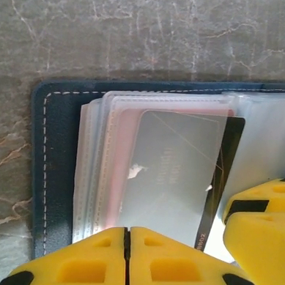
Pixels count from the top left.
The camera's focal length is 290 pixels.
The end effector points straight at the stitched cover @ (x=57, y=157) after shifting 2.2 centimetres to the left and 2.6 centimetres up.
The lateral correction needed for the grey card @ (x=167, y=171) is to the right.
The off-center distance of the dark card @ (x=225, y=171) from the gripper centerline is 4.3 centimetres to the right.
